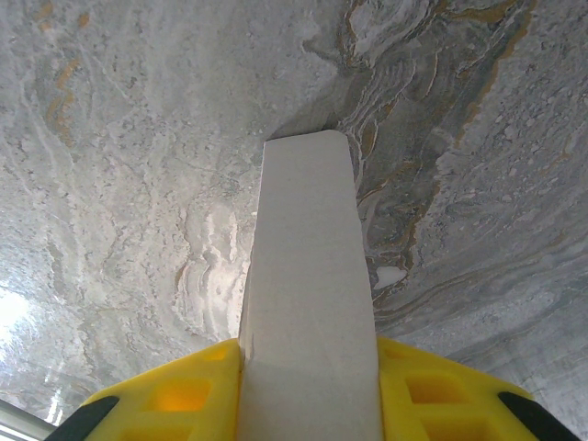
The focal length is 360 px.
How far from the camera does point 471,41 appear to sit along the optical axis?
0.11m

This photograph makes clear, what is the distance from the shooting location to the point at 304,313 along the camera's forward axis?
82 millimetres

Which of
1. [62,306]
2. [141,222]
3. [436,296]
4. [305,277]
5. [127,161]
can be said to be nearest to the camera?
[305,277]

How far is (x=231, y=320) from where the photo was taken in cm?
22.2

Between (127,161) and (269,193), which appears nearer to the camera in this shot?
(269,193)

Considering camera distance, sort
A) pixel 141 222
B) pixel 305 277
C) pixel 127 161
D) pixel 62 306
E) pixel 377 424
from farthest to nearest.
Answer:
pixel 62 306, pixel 141 222, pixel 127 161, pixel 305 277, pixel 377 424

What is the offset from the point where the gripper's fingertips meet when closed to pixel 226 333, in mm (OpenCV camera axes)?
(-48, 38, 140)

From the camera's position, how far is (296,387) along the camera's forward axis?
7.1 cm

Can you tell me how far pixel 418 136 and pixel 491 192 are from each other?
0.171ft

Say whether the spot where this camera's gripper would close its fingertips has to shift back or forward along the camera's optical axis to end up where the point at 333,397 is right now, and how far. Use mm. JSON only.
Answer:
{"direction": "back", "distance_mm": 24}

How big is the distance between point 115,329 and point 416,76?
213 mm

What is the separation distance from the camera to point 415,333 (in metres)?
0.26

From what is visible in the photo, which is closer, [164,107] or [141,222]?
[164,107]

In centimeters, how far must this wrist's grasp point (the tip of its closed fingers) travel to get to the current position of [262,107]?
8.1

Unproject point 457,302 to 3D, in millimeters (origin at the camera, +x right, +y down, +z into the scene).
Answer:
(103, 53, 232)

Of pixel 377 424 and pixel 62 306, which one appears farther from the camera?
pixel 62 306

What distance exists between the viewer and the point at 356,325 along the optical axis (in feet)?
0.26

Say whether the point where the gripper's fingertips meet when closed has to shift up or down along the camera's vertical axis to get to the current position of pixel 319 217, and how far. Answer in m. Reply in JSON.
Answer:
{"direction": "up", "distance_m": 0.036}

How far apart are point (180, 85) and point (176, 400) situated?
3.57 inches

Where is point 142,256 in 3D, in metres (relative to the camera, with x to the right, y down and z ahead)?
(-0.075, 0.017, 0.172)

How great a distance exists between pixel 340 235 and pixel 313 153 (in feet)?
0.12

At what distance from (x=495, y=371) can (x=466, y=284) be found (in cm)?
17.5

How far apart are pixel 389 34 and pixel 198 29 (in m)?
0.06

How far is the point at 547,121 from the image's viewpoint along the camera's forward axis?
0.448ft

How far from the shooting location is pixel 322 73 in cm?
11.6

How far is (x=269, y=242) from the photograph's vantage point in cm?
9.8

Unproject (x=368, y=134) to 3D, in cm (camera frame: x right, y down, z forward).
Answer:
(2.6, -3.2, 13.4)
